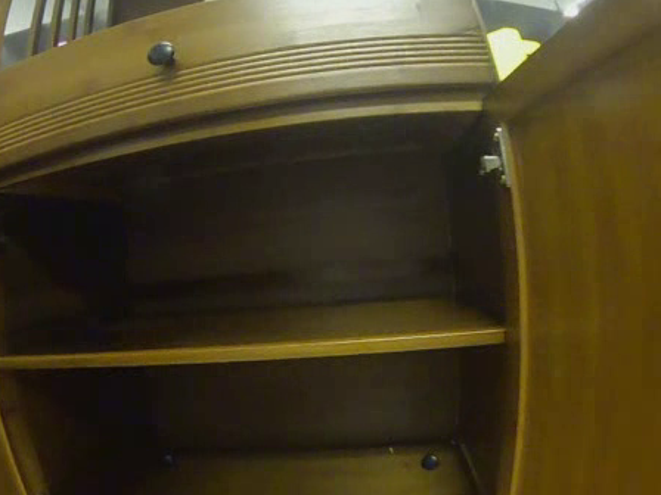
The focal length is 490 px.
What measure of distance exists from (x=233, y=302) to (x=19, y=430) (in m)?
0.375

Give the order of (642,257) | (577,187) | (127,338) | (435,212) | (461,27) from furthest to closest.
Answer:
(435,212) → (127,338) → (461,27) → (577,187) → (642,257)

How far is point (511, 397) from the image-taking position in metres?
0.340

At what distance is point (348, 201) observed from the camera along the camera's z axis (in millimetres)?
691

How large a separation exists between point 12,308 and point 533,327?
1.662 ft

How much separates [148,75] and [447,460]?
2.241 feet

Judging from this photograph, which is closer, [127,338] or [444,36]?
[444,36]

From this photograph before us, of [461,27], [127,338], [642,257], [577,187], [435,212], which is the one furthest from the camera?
[435,212]

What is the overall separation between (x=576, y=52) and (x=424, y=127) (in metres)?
0.234

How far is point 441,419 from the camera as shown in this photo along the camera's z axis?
70.6 cm

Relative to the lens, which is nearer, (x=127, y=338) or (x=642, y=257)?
(x=642, y=257)

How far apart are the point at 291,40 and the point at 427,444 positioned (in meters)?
0.684

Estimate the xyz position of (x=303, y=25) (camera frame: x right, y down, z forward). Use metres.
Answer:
(-0.018, -0.208, 0.348)

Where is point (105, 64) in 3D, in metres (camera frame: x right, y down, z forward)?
(-0.192, -0.196, 0.361)

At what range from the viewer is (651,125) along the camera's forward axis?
0.155m

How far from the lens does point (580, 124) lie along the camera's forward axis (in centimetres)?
21.5

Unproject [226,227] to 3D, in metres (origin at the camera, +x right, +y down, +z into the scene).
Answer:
(-0.154, -0.036, 0.696)

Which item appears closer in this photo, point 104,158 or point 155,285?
point 104,158

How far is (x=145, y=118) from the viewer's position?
0.355 metres

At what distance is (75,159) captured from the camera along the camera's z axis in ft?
1.230

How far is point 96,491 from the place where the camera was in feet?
1.682

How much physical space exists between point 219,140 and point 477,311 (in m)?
0.307

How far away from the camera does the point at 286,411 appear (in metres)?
0.723
